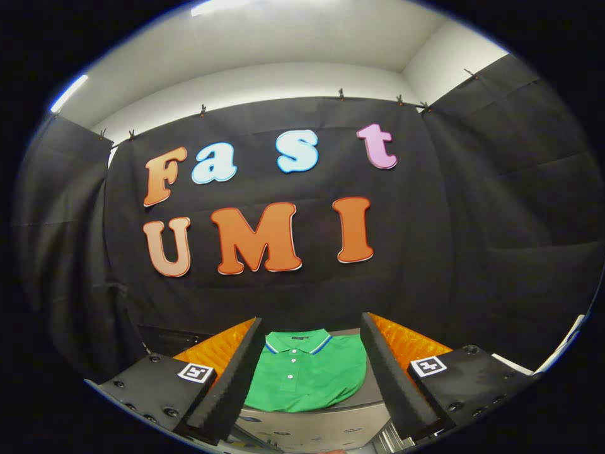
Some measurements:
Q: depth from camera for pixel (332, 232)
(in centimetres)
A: 96.1 cm
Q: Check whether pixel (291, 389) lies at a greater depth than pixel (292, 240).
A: no
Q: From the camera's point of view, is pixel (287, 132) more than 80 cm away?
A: yes
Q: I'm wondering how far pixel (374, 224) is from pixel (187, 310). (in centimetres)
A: 110.9 cm
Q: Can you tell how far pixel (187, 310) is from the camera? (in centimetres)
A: 89.5 cm
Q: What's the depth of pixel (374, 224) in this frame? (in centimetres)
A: 97.7 cm
